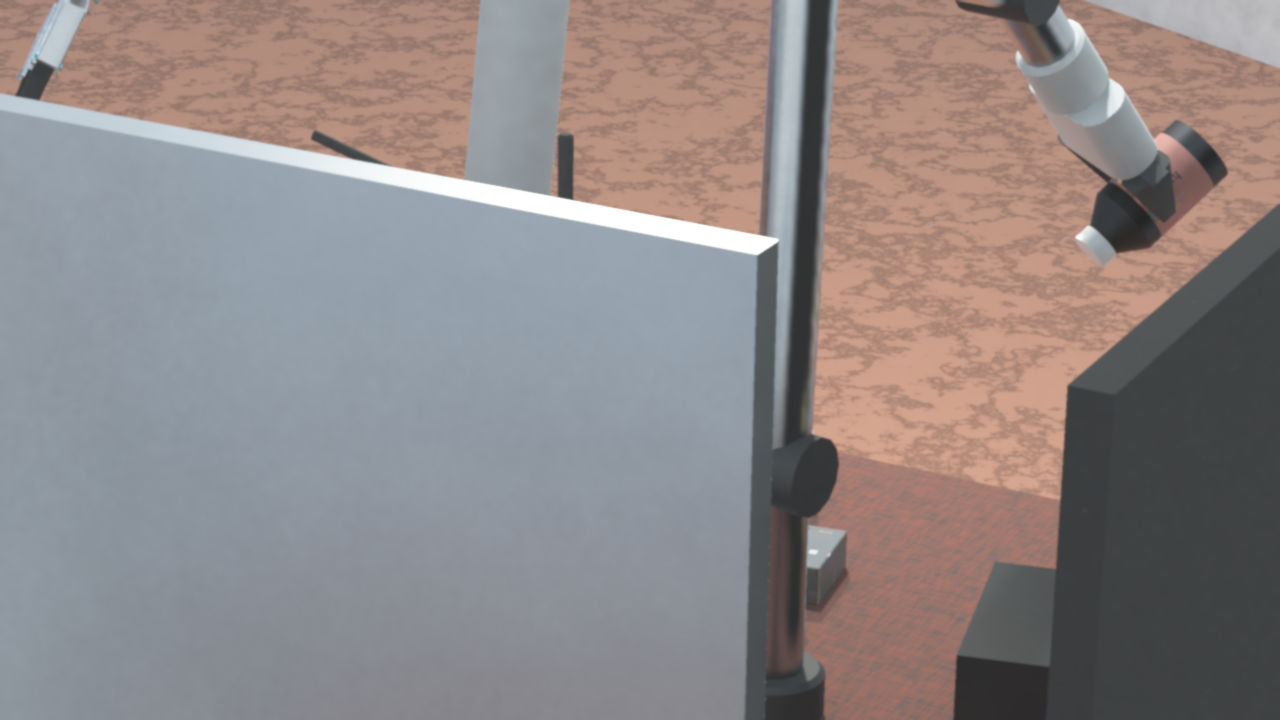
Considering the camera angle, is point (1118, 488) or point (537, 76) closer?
point (1118, 488)

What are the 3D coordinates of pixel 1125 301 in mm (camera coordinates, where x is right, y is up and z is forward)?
(722, 87, 5165)

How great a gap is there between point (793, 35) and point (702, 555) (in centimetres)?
70.7

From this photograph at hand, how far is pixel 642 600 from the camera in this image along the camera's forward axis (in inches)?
59.19

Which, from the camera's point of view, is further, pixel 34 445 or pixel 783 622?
pixel 783 622

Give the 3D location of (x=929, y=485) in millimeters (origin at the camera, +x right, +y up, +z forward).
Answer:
(222, -96, 2664)

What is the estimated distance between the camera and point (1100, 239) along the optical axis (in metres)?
2.55

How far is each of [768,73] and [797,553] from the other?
12.52 inches

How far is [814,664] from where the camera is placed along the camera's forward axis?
7.532 feet

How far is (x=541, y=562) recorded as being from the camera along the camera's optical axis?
1.52 metres

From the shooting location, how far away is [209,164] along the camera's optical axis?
154.1 centimetres

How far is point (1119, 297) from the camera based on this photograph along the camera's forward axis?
518.0cm

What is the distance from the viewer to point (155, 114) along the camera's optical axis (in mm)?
5963

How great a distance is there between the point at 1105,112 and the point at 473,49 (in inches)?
156.61

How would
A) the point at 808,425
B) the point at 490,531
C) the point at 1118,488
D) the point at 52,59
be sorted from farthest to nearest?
the point at 52,59
the point at 808,425
the point at 490,531
the point at 1118,488

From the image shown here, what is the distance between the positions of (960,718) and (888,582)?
12.30 inches

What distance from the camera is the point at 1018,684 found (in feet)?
7.14
